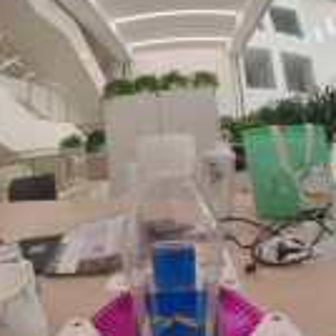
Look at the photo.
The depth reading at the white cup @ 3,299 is 12.6 centimetres.
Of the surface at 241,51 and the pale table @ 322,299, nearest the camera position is the pale table @ 322,299.
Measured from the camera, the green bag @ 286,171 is 53.2 centimetres away.
